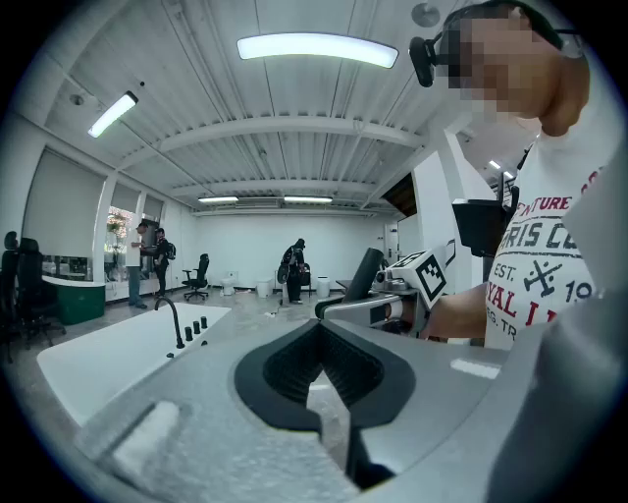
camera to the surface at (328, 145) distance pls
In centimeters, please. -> Maybe 208 cm.
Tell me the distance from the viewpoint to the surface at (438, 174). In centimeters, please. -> Roughly 177 cm from the viewpoint.
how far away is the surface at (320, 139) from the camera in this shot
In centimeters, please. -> It's about 194 cm away.
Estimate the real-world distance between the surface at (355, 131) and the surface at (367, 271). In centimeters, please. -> Close to 203 cm.
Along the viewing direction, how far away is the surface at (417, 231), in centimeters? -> Depth: 271 cm.
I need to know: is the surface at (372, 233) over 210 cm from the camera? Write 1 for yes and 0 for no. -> 1
